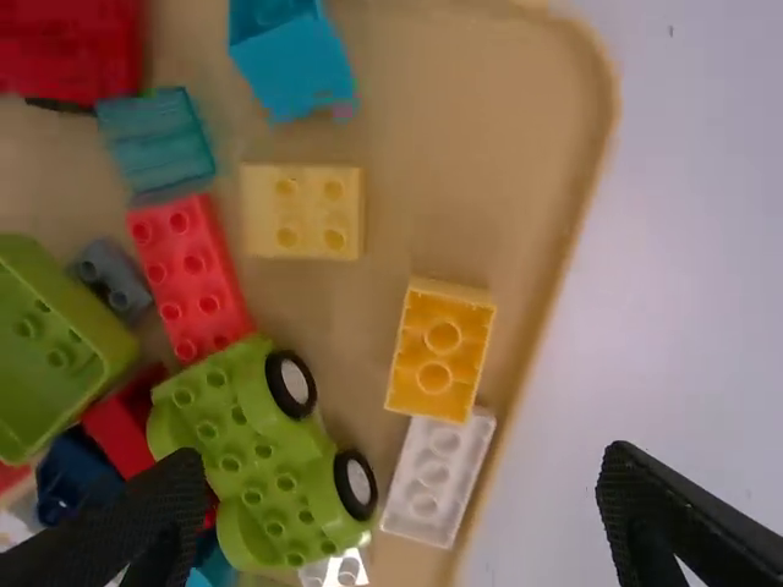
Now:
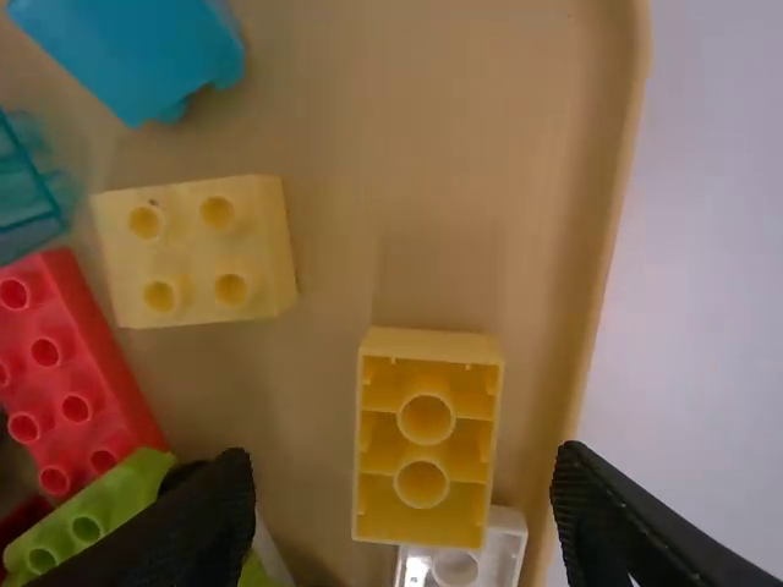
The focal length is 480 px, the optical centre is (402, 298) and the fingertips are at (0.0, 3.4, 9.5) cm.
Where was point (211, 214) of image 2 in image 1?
[329, 192]
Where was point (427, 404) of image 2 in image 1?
[445, 328]
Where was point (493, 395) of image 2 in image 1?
[487, 328]
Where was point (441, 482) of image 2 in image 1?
[446, 380]
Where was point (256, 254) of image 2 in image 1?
[353, 220]
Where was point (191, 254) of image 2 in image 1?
[311, 215]
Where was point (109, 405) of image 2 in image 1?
[230, 304]
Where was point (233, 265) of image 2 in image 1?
[337, 225]
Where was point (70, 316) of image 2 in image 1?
[210, 242]
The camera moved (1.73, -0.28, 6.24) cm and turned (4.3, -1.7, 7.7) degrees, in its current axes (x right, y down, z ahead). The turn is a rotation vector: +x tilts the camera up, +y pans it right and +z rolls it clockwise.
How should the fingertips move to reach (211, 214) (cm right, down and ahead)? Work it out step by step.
Match in image 1: (329, 192)
Lens distortion: small
Without the rotation = (329, 192) rotated by (-4.3, 1.7, -7.7) degrees = (333, 239)
Shift in x = 333 − 211 = 122 px
Pixels from centre = 333 − 402 = -69 px
Depth = (focal length × move right − pixels from centre × move ahead) / shift = (480 × 1.73 − (-69) × 6.24) / 122 = (830.4 − (-430.56)) / 122 = 1260.96 / 122 = 10.3 cm
Right of the camera = (x − centre x) × depth / focal length = (211 − 402) × 10.3 / 480 = -4.1 cm
Down from the camera = (y − centre y) × depth / focal length = (214 − 298) × 10.3 / 480 = -1.8 cm
Offset = (right, down, depth) − fingertips = (-4.1, -1.8, 10.3) − (0.0, 3.4, 9.5) = (-4.1, -5.2, 0.8) cm
Would the fingertips close on that exact spot? no
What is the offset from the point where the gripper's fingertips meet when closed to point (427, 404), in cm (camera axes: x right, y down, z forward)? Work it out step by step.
Match in image 1: (445, 328)
Lens distortion: small
Without the rotation = (445, 328) rotated by (-4.3, 1.7, -7.7) degrees = (466, 357)
Shift in y = 357 − 404 = -47 px
Pixels from centre = 357 − 298 = 59 px
Depth = (focal length × move down − pixels from centre × move ahead) / shift = (480 × (-0.28) − 59 × 6.24) / (-47) = (-134.4 − 368.16) / (-47) = -502.56 / (-47) = 10.7 cm
Right of the camera = (x − centre x) × depth / focal length = (427 − 402) × 10.7 / 480 = 0.6 cm
Down from the camera = (y − centre y) × depth / focal length = (404 − 298) × 10.7 / 480 = 2.4 cm
Offset = (right, down, depth) − fingertips = (0.6, 2.4, 10.7) − (0.0, 3.4, 9.5) = (0.6, -1.0, 1.2) cm
Would the fingertips close on that exact spot? no
